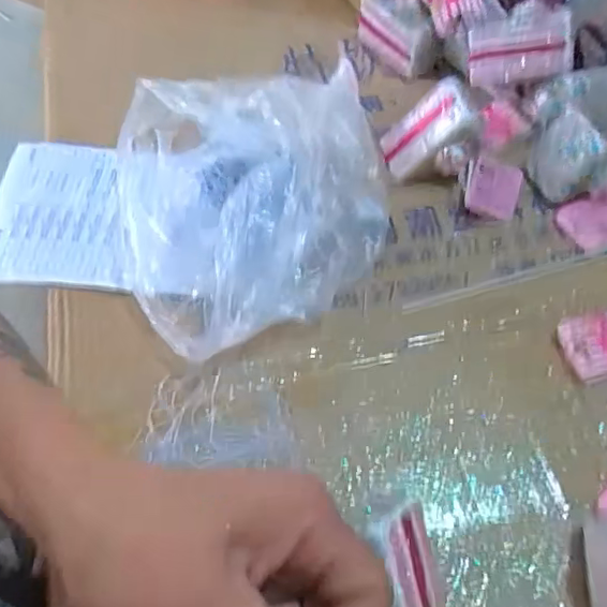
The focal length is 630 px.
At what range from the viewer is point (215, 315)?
0.443 metres

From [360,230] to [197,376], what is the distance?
174 millimetres

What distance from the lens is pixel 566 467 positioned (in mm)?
425

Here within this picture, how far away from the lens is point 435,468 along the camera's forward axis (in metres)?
0.438

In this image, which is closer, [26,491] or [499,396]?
[26,491]

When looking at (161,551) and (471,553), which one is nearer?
(161,551)

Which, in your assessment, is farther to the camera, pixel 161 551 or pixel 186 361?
pixel 186 361

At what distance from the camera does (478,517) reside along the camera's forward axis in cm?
41.7

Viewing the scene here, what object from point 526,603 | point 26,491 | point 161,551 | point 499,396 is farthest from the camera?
point 499,396

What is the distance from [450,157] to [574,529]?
31.7cm

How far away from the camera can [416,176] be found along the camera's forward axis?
0.569 meters

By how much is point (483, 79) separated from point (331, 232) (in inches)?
9.55

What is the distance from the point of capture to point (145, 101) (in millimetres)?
561

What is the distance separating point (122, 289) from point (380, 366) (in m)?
0.211

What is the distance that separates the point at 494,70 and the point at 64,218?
16.29 inches

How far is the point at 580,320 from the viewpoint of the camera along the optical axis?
1.567 feet

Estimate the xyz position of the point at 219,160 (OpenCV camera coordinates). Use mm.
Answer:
(-69, -118, 519)

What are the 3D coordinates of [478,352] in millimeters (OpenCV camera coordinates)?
(133, 37, 476)

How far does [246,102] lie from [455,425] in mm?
306

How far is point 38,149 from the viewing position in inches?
22.41

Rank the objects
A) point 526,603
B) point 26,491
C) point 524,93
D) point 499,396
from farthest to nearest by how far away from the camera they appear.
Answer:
point 524,93, point 499,396, point 526,603, point 26,491

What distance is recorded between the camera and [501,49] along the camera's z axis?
1.914ft

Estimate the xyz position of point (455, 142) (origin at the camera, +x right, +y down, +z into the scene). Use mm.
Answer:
(132, -141, 549)
